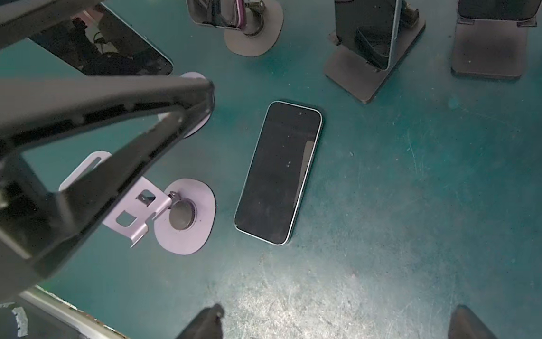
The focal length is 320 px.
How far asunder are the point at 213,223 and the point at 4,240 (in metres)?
0.30

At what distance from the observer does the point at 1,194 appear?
0.10 meters

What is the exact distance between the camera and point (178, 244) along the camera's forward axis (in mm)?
419

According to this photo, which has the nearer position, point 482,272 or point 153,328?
point 482,272

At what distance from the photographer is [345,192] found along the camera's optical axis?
34.1 centimetres

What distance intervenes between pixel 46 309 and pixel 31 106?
48.8 cm

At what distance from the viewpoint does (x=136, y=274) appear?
17.31 inches

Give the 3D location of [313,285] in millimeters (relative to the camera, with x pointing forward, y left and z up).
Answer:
(342, -48, -112)

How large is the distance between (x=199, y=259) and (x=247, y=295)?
72mm

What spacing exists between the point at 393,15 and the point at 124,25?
26.2 centimetres

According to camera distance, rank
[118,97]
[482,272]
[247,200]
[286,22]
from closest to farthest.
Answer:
[118,97] < [482,272] < [247,200] < [286,22]

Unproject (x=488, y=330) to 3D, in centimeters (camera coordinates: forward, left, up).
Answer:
(7.5, -5.5, -3.8)

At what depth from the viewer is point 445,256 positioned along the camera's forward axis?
289 millimetres

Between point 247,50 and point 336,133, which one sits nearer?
point 336,133

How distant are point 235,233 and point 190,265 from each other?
6.6cm

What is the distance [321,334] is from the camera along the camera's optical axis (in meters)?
0.33

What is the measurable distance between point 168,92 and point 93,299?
42.4 centimetres

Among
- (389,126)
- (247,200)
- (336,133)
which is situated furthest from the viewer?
(247,200)

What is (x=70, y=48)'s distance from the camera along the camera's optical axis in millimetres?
347

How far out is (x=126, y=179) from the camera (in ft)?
0.42

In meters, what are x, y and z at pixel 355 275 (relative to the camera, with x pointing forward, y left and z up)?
(0.324, -0.088, -0.100)

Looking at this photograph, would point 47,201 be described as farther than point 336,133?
No

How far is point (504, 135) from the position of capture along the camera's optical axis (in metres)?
0.28
